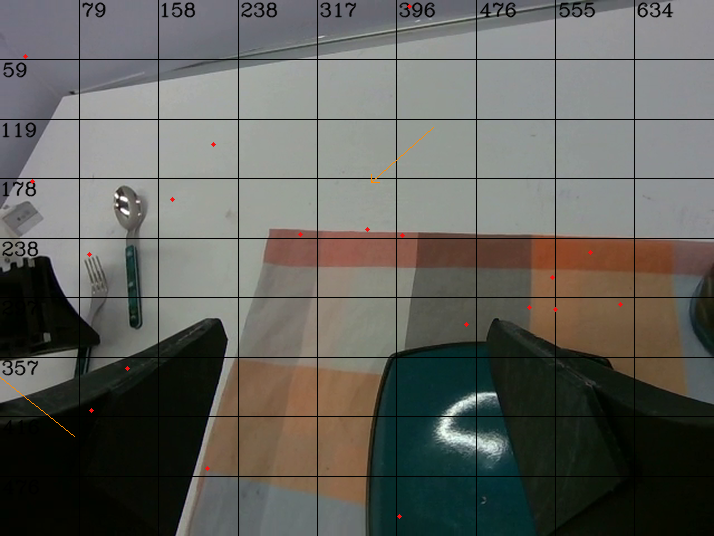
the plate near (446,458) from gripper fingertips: 225 millimeters
